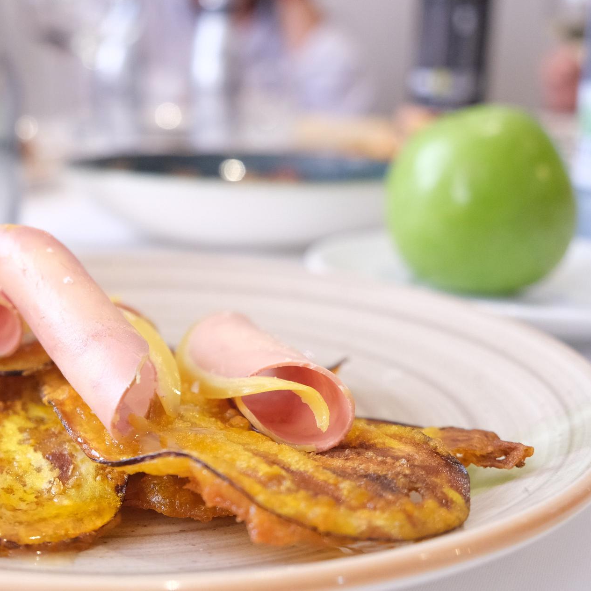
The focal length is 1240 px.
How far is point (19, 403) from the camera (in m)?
0.37
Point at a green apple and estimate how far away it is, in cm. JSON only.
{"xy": [480, 201], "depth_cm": 52.1}
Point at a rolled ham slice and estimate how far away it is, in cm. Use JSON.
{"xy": [73, 322], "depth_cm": 36.2}
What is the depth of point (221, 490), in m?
0.33
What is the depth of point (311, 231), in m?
0.60
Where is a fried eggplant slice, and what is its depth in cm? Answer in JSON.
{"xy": [285, 475], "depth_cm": 33.0}
